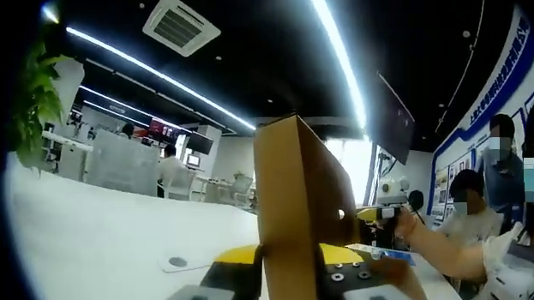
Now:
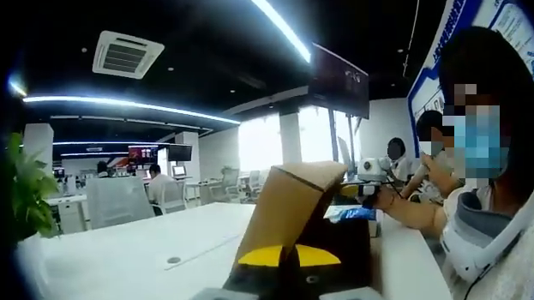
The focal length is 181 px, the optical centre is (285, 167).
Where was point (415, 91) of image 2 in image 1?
[443, 148]
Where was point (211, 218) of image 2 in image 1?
[223, 220]
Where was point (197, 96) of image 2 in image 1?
[233, 94]
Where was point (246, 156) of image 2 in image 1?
hidden
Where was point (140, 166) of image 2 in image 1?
[156, 142]
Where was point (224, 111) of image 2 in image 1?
[253, 118]
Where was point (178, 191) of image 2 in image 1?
[187, 180]
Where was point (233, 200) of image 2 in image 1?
[239, 207]
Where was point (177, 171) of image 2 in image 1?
[191, 159]
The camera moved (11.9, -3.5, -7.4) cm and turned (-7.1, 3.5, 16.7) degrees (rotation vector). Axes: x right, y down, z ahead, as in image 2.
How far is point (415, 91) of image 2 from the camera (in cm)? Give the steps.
Match in image 1: (443, 148)
Lens distortion: too large to triangulate
Estimated depth ≈ 286.3 cm
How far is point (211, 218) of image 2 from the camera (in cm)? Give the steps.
Match in image 1: (223, 220)
Lens distortion: too large to triangulate
Estimated depth ≈ 80.8 cm
